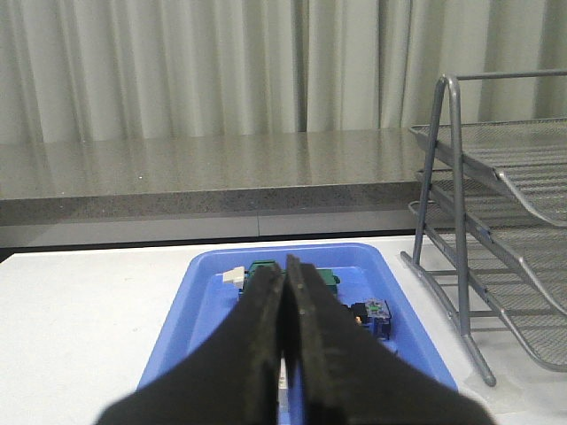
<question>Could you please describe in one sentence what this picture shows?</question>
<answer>A dark, blurry gripper reaches over a blue tray holding a few small items on a white table, with a metal wire rack to the right and a speckled ledge and pale vertical curtains or panels behind.</answer>
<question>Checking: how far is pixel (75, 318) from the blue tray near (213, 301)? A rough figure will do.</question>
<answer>roughly 17 centimeters</answer>
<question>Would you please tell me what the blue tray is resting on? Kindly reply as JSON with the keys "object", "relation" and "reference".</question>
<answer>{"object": "blue tray", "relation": "on", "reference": "white table"}</answer>
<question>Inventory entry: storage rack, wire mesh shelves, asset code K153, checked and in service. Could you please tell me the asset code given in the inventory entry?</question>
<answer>The asset code is K153.</answer>
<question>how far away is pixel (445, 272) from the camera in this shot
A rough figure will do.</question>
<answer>That's 57 centimeters.</answer>
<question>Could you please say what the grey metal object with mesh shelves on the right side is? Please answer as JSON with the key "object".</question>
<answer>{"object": "wire rack"}</answer>
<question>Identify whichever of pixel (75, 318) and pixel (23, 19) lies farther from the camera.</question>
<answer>Probably pixel (23, 19).</answer>
